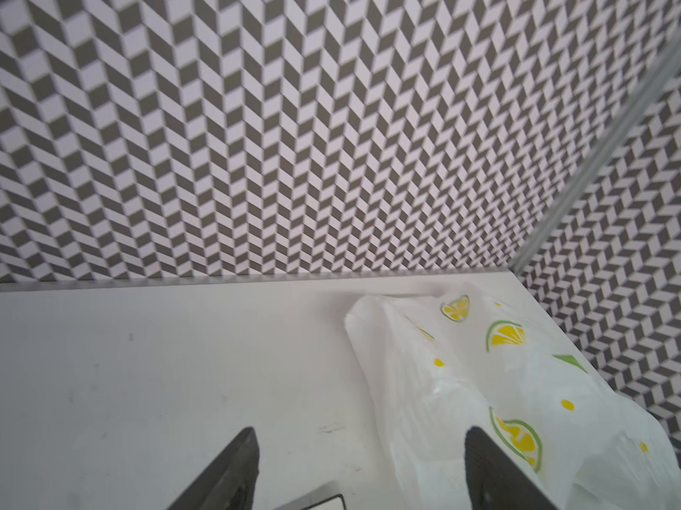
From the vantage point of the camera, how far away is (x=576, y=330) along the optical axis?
0.664 metres

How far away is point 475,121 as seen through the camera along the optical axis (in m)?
0.518

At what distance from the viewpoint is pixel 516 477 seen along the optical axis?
0.064m

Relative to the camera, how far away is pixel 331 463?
0.359 meters

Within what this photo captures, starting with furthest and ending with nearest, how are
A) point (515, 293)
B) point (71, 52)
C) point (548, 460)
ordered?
point (515, 293) → point (71, 52) → point (548, 460)

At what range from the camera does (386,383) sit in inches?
13.48

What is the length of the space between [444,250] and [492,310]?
0.294m

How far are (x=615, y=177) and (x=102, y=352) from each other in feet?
3.246

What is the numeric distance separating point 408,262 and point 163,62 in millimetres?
548

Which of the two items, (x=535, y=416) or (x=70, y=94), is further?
(x=70, y=94)

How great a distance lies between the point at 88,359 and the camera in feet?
1.313

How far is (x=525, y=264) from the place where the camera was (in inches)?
30.94

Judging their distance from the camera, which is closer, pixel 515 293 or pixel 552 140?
pixel 552 140

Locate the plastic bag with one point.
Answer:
(491, 398)

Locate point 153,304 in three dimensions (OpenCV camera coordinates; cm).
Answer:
(-30.6, 8.0, 48.2)

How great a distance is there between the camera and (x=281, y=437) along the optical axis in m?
0.370

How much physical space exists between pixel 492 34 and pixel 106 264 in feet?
2.295

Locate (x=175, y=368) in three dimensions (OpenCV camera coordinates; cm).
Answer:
(-23.6, 15.6, 41.3)
